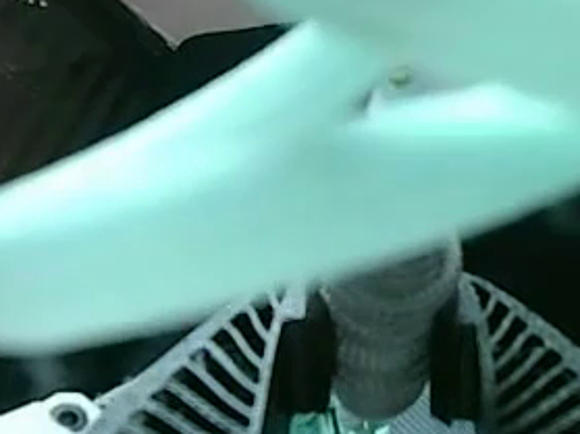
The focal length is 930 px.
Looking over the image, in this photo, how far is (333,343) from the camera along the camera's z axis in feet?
0.426

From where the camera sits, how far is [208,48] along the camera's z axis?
77.7cm

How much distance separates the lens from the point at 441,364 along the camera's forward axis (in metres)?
0.129

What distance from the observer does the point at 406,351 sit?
128mm

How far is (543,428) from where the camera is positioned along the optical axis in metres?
0.099

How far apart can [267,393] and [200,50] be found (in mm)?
694

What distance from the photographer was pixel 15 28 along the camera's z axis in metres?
0.749

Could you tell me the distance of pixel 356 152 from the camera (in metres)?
0.087

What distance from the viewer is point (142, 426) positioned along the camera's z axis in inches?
4.18

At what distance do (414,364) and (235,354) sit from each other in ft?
0.087

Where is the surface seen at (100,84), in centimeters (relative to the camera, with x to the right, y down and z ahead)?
(-15.3, -11.0, 79.8)

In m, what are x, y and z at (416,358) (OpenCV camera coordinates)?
(0.017, 0.020, 0.130)

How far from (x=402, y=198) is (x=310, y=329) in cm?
4.3

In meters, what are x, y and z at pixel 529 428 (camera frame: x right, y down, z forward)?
(0.026, 0.023, 0.100)

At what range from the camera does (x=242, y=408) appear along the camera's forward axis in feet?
0.356
